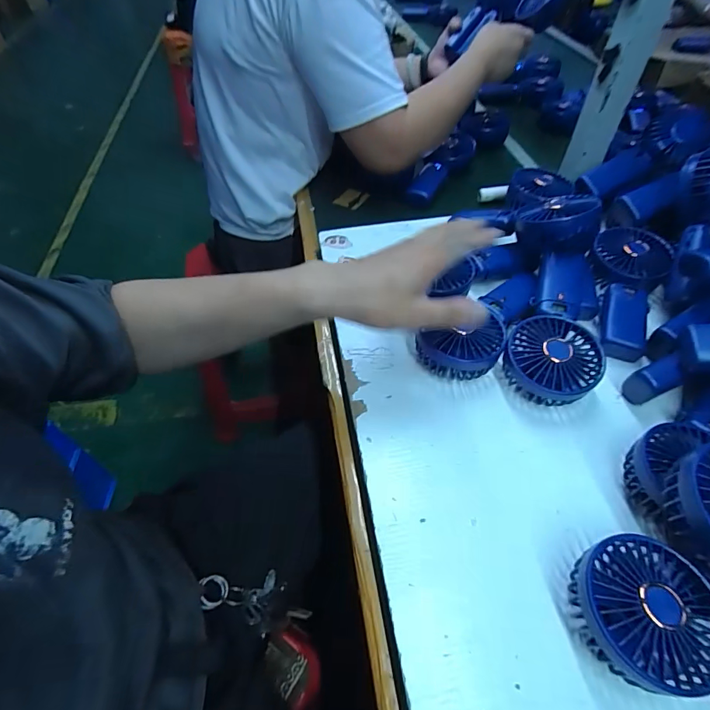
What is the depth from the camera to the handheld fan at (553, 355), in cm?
41.8
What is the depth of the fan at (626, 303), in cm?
46.6
